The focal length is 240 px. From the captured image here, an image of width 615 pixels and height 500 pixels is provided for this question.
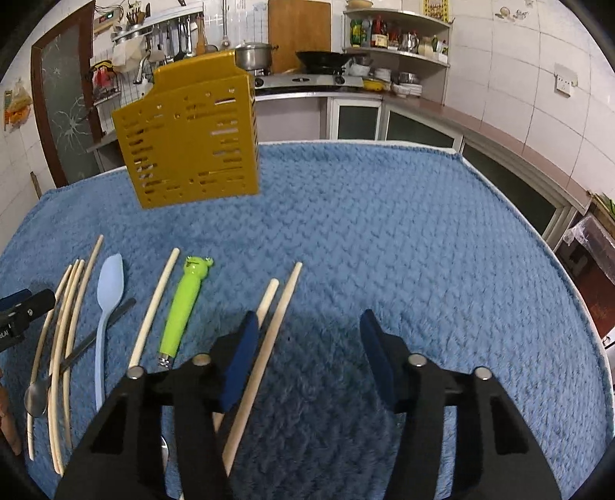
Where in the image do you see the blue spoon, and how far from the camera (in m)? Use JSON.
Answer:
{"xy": [110, 289], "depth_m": 0.146}

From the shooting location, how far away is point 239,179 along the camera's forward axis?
238mm

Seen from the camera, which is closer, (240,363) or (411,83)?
(240,363)

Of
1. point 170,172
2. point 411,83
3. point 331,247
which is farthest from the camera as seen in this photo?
point 411,83

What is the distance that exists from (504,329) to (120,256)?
1.083 feet

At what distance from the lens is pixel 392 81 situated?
1.345 meters

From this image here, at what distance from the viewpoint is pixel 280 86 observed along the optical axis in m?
0.918

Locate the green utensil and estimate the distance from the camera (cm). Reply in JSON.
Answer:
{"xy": [185, 304], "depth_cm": 14.2}

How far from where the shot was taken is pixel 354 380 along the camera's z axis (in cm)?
11.8

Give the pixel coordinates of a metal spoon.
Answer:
(37, 396)

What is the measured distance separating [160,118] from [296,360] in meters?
0.242

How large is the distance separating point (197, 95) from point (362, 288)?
221 millimetres

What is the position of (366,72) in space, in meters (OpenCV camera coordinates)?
(0.412, -1.264, 1.268)

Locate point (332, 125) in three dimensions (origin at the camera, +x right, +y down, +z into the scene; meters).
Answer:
(0.124, -0.650, 1.086)

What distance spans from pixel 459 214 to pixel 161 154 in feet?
1.117

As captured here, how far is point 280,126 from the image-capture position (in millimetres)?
1052

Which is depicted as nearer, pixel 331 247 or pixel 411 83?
pixel 331 247

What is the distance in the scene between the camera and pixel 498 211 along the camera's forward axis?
0.251 m

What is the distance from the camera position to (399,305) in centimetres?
15.3

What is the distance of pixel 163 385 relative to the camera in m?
0.063
